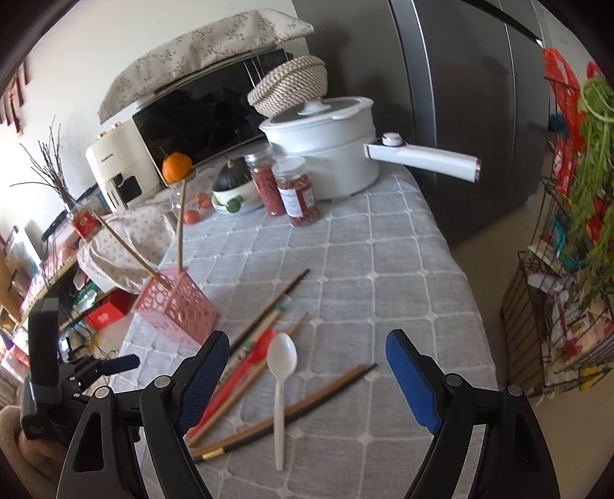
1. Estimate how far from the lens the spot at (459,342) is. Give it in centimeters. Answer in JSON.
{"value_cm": 21.7}
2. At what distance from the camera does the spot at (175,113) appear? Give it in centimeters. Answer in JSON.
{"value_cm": 44.8}
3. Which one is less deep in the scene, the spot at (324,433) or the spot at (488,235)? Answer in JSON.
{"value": "spot at (324,433)"}
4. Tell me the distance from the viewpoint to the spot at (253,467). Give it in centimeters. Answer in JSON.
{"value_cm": 18.0}
